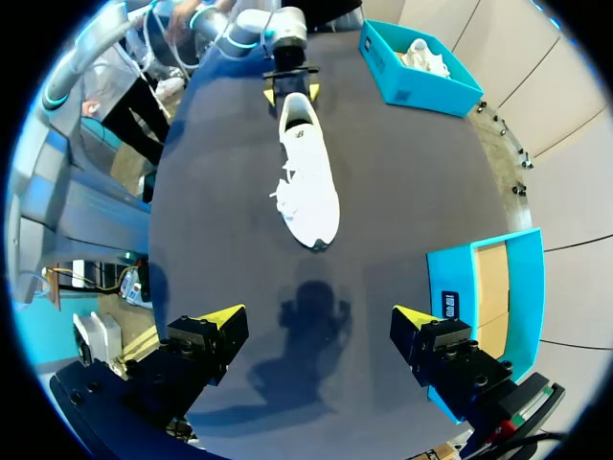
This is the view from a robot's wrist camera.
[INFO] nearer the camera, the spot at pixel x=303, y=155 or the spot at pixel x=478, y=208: spot at pixel x=303, y=155
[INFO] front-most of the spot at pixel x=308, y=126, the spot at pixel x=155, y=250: spot at pixel x=308, y=126
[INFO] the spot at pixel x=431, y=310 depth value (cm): 36.4
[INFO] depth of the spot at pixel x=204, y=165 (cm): 40.5
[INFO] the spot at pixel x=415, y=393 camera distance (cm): 32.7
